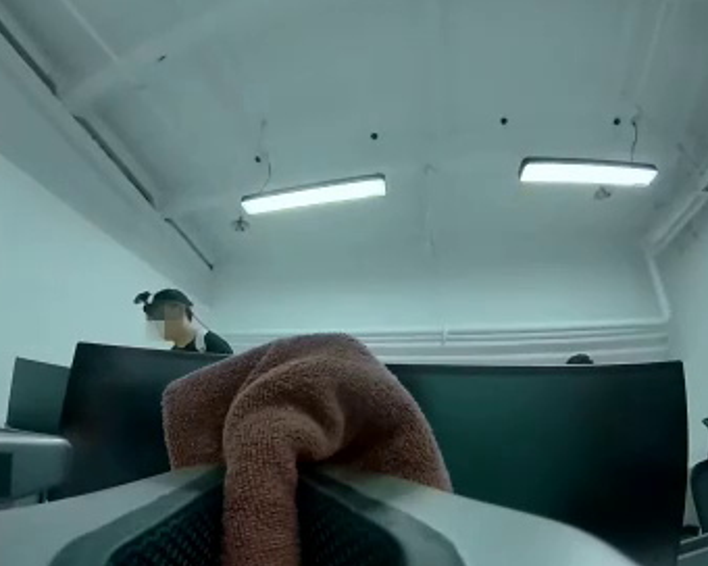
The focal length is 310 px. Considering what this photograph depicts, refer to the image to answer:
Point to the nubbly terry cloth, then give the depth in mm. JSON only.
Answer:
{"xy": [300, 402], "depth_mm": 92}

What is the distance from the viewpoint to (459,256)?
10.977 feet

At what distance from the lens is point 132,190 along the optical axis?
259.2 centimetres

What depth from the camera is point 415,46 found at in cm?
197.1

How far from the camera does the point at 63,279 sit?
5.557 ft

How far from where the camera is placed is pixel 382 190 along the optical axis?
2.349 m

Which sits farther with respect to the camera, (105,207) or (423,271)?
(423,271)

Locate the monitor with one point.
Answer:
[559, 435]

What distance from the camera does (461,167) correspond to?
270.0cm

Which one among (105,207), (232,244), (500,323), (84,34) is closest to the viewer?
(84,34)

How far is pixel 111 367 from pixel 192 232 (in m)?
3.759

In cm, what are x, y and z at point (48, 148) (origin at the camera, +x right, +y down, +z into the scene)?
(-236.2, -118.3, 167.5)

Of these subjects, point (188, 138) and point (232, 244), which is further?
point (232, 244)

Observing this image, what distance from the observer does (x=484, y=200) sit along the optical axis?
10.200ft

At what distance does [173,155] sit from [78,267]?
56.58 inches

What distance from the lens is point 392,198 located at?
3.112 metres

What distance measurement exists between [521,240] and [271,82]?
9.176ft

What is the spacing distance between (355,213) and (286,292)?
1189 millimetres

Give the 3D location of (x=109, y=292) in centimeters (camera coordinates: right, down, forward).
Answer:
(-206.3, 5.4, 214.6)
